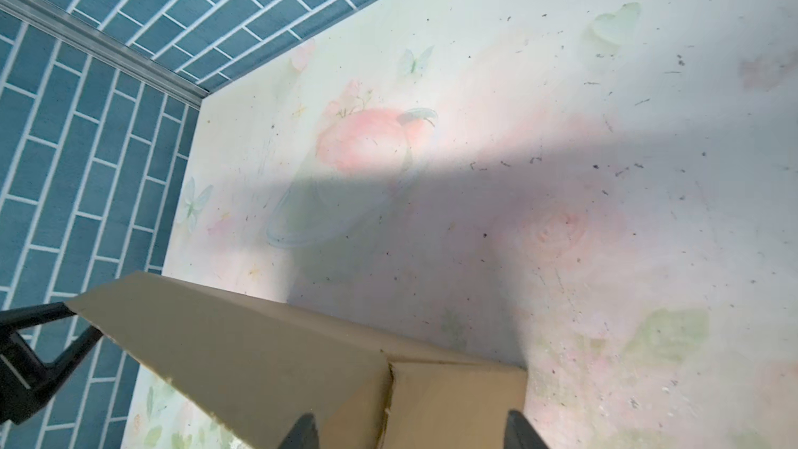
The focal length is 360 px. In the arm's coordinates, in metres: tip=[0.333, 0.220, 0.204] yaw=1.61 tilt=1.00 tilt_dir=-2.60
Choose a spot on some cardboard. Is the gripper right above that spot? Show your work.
Cardboard: pixel (409, 404)
Where the gripper would land: (575, 393)
Error right in the image ~ -0.029 m
Error up in the image ~ 0.002 m
Image right, in the arm's axes = (cos(yaw), sin(yaw)) = (cos(1.61), sin(1.61)) = (-0.039, 0.999)
Image up, in the arm's axes = (-sin(yaw), cos(yaw)) = (-0.999, -0.039)
Move = error right * image right + error up * image up = -0.029 * (-0.039, 0.999) + 0.002 * (-0.999, -0.039) = (-0.001, -0.029) m
Target = tip + move = (0.333, 0.220) + (-0.001, -0.029) = (0.332, 0.191) m
Length of the move = sqrt((-0.001)**2 + (-0.029)**2) = 0.029 m
Lined up (within 0.02 m)? 0.029 >= 0.02, so no
